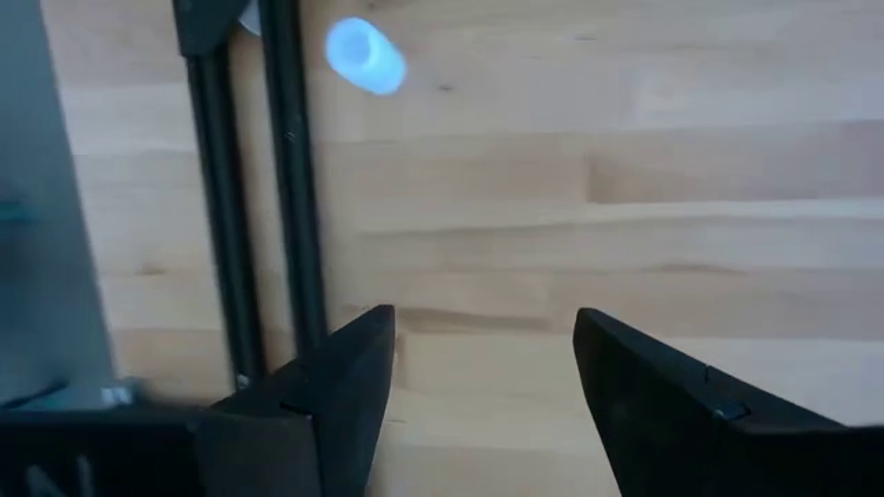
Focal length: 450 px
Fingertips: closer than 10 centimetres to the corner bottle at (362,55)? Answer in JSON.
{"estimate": false}
